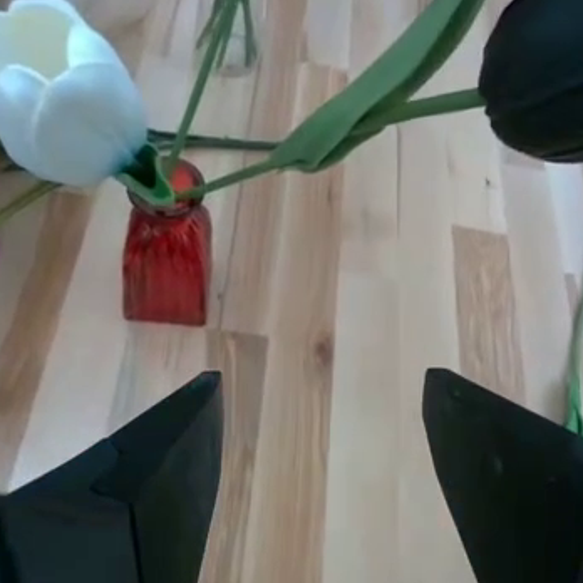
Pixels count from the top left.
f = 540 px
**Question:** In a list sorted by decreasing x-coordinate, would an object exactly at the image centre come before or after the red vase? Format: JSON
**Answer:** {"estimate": "before"}

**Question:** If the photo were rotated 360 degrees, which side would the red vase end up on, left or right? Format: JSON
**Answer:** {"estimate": "left"}

